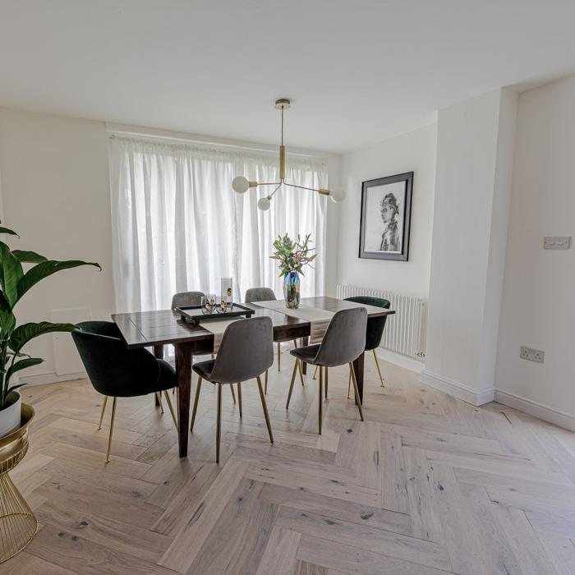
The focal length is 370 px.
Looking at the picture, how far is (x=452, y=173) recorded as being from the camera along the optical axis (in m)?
3.19

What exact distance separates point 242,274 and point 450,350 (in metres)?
2.44

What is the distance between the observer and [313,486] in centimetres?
208

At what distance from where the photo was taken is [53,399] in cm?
318

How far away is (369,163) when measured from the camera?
452 cm

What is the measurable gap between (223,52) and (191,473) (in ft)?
8.48

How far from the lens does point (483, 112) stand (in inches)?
115

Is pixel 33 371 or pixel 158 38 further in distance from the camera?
pixel 33 371

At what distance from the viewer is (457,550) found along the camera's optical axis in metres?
1.65

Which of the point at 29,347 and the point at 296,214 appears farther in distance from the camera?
the point at 296,214

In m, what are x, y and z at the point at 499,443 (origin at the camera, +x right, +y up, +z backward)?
(1.46, -1.07, -2.52)

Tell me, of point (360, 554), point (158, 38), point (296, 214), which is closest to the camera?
point (360, 554)

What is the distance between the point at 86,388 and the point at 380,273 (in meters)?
3.36

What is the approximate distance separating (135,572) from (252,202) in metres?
3.64

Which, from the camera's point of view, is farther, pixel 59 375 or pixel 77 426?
pixel 59 375

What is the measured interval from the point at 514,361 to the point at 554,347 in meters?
0.33

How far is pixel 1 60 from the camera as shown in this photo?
2.38 meters

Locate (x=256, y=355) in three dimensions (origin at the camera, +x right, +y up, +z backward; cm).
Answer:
(-19, -43, -232)

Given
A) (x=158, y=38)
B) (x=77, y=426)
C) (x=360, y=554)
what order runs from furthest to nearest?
(x=77, y=426)
(x=158, y=38)
(x=360, y=554)

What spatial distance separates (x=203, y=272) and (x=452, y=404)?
2.84 meters

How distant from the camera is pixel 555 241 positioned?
272cm

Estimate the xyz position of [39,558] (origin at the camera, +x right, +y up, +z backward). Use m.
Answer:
(-1.09, -1.19, -1.61)

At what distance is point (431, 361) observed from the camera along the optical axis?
349 cm
